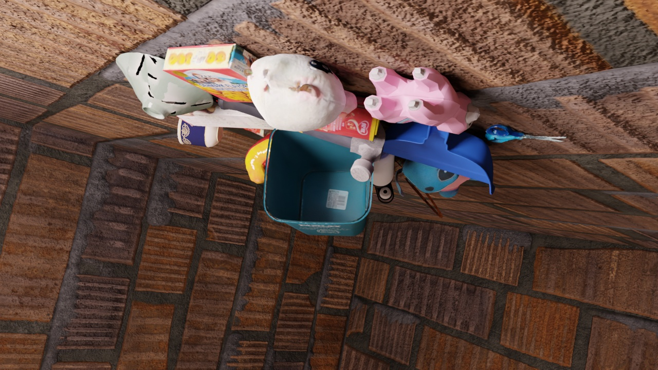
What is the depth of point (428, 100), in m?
0.601
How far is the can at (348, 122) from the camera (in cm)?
77.0
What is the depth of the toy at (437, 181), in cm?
101.7
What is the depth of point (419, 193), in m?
1.117
